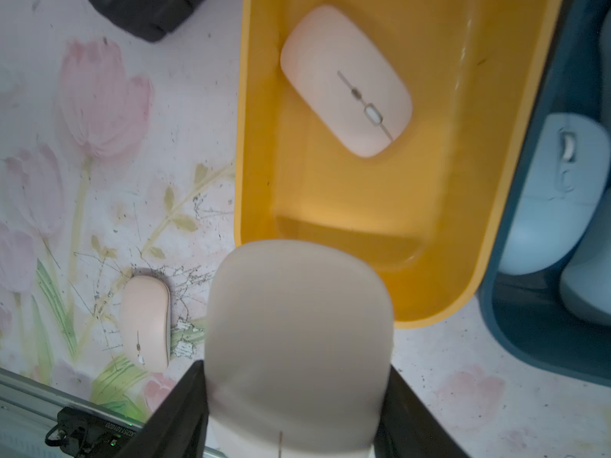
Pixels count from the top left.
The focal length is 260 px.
Operator: For this image, determine the depth of the spot at pixel <26, 422>.
Robot: ~0.365 metres
Operator: What's the camera depth reading for the spot at pixel <12, 67>?
Robot: ~0.245 metres
Operator: Please compare the spot at pixel <350, 410> and the spot at pixel <580, 211> and say which is nearer to the camera.
Robot: the spot at pixel <350, 410>
Operator: Which of these is closer to the viewer: the spot at pixel <575, 165> or the spot at pixel <18, 438>?
Robot: the spot at pixel <575, 165>
